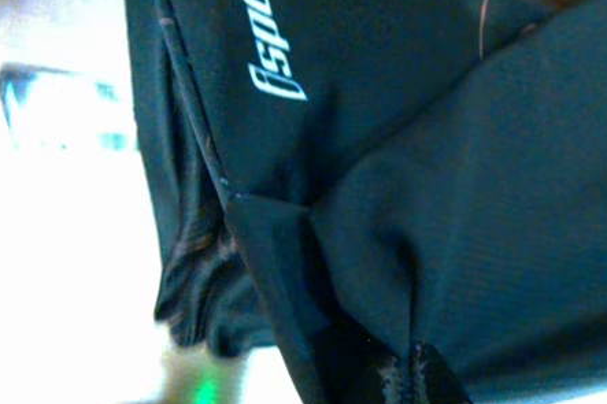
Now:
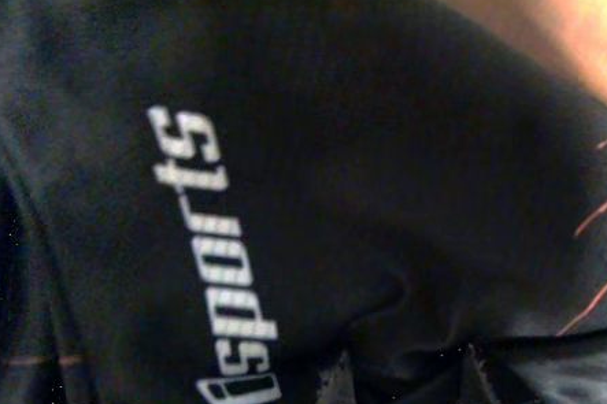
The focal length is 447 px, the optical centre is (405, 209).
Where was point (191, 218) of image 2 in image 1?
out of view
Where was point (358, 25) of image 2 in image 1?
out of view
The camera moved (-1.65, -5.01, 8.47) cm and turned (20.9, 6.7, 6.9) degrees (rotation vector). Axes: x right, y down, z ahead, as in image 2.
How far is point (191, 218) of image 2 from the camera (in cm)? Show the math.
Match in image 1: out of view, so can't triangulate
Estimated depth ≈ 8.7 cm
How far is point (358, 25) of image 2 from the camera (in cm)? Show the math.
Match in image 1: out of view, so can't triangulate
Estimated depth ≈ 8.9 cm
